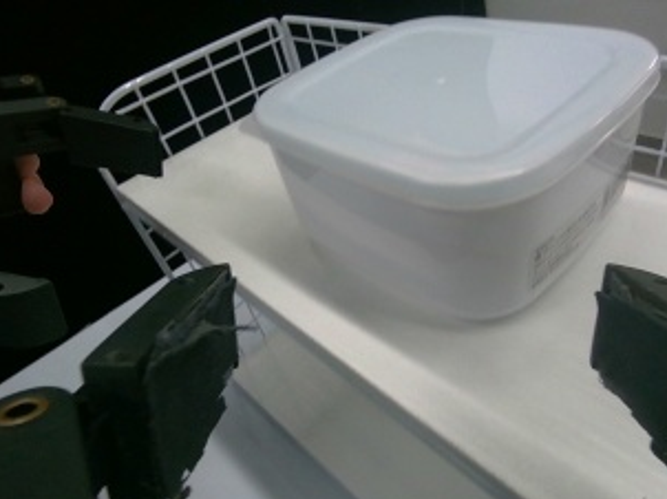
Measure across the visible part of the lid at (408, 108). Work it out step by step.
Real size: about 12.7 cm
Edge pixels: (264, 97), (616, 125)
Size in the image = sqrt((616 - 264)^2 + (125 - 97)^2) = 353 px
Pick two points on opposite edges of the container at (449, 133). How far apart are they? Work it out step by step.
Real size: about 12.9 cm
Edge pixels: (271, 151), (623, 181)
Size in the image = sqrt((623 - 271)^2 + (181 - 151)^2) = 353 px
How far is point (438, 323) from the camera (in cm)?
17.0
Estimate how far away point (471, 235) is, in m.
0.135
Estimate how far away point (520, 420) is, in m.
0.139
